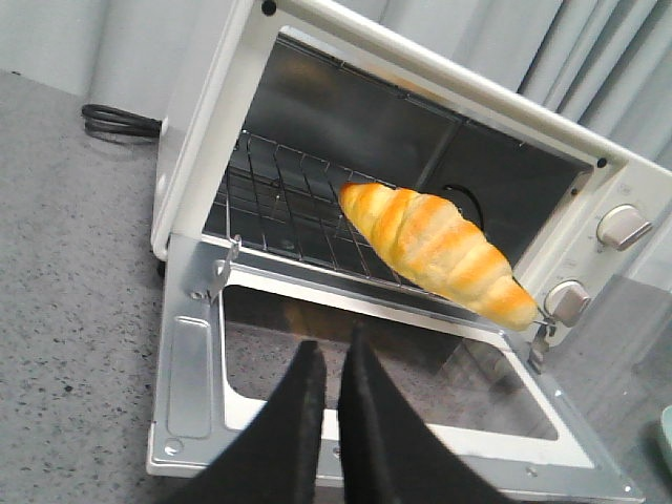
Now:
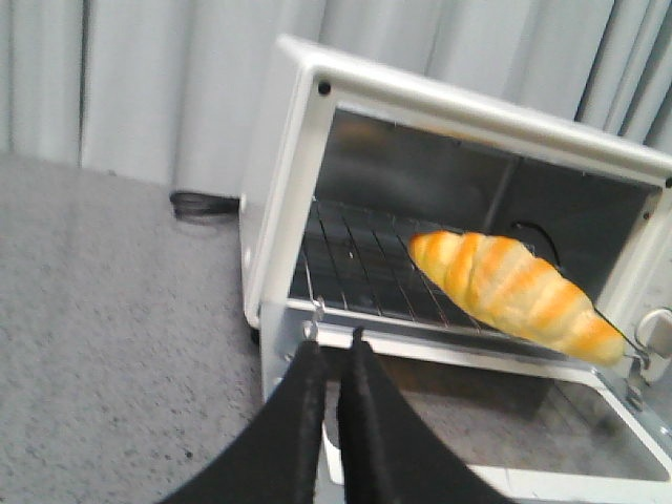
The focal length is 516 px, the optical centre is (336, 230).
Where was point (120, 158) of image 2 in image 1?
[27, 56]
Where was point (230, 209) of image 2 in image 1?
[150, 131]
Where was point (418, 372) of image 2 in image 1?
[332, 322]
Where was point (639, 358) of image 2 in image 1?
[546, 325]
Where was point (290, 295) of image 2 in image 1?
[205, 230]
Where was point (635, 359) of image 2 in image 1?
[542, 326]
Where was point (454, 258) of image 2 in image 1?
[384, 211]
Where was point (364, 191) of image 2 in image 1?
[300, 132]
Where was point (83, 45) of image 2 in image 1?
out of view
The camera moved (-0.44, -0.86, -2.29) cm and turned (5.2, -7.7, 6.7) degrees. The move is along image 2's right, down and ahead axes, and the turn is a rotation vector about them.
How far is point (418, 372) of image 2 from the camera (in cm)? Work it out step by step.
Same point in image 1: (332, 322)
Lens distortion: small
Without the rotation = (332, 322) rotated by (-5.2, 7.7, -6.7) degrees = (416, 368)
Parallax in y = 368 − 372 = -4 px, too small to triangulate
Depth by eye ≈ 40.4 cm
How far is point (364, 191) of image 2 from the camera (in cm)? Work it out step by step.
Same point in image 1: (300, 132)
Lens distortion: small
Without the rotation = (300, 132) rotated by (-5.2, 7.7, -6.7) degrees = (361, 181)
Parallax in y = 181 − 191 = -10 px
Pixels from centre = 181 − 230 = -49 px
Depth = (focal length × move down − pixels from centre × move ahead) / parallax = (516 × (-0.86) − (-49) × (-2.29)) / (-10) = (-443.76 − 112.21) / (-10) = -555.97 / (-10) = 55.6 cm
